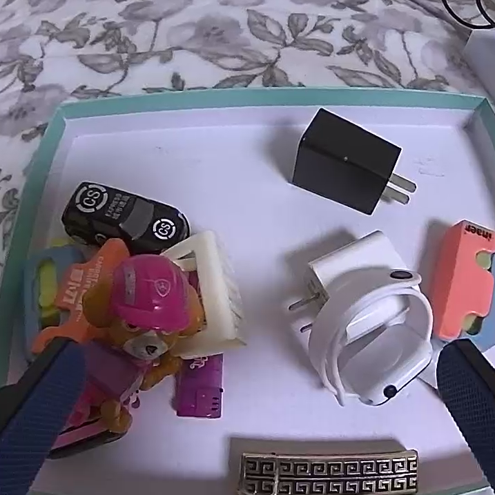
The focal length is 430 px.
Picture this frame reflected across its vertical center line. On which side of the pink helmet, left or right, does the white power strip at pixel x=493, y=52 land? Left
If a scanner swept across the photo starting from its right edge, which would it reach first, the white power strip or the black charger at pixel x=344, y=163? The white power strip
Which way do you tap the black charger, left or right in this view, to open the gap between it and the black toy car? Right
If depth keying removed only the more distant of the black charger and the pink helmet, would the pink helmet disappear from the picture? No
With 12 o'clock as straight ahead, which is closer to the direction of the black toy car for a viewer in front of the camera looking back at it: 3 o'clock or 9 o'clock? 3 o'clock
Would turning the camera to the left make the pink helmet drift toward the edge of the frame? No
